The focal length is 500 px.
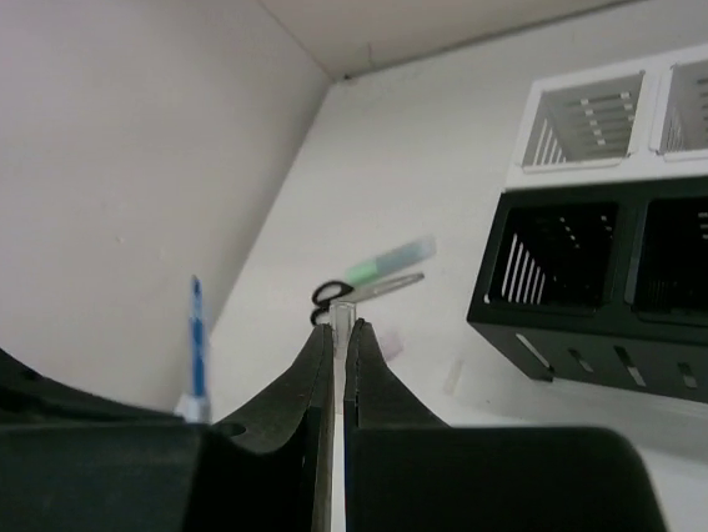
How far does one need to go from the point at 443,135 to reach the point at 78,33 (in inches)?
19.51

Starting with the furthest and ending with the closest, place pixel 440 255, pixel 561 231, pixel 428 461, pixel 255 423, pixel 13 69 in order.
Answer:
pixel 13 69 > pixel 440 255 > pixel 561 231 > pixel 255 423 > pixel 428 461

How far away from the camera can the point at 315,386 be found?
9.4cm

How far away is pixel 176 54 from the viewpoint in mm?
737

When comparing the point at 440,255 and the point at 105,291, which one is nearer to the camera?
the point at 440,255

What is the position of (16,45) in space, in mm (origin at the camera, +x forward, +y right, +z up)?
(601, -407, 266)

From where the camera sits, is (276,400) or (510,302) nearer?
(276,400)

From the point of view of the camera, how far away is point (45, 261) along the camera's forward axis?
0.627 meters

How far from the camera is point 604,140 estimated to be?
1.343 ft

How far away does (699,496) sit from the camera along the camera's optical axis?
1.032 feet

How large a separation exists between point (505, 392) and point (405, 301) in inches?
6.23

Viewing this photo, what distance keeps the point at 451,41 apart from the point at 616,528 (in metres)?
0.819

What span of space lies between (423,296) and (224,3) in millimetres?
589

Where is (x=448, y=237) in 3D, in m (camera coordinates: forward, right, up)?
(0.553, 0.107, 0.032)

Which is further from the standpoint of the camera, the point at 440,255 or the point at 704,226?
the point at 440,255

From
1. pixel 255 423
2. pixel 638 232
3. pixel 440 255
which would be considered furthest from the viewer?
pixel 440 255

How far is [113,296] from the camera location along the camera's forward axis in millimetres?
685

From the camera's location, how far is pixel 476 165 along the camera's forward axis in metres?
0.581

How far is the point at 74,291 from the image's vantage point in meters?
0.652

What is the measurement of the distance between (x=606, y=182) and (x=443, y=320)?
22.8cm

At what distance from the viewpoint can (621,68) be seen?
1.168ft

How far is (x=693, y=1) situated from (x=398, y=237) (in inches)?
15.69

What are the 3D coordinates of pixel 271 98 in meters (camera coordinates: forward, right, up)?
(0.853, -0.142, 0.289)
